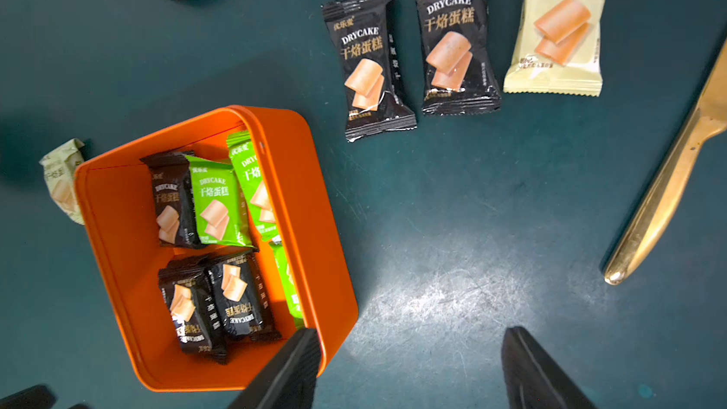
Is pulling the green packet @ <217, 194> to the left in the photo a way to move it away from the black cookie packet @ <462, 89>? Yes
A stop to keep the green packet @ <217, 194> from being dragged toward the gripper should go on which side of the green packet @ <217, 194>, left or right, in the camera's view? Right
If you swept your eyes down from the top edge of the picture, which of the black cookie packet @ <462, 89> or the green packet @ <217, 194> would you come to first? The black cookie packet
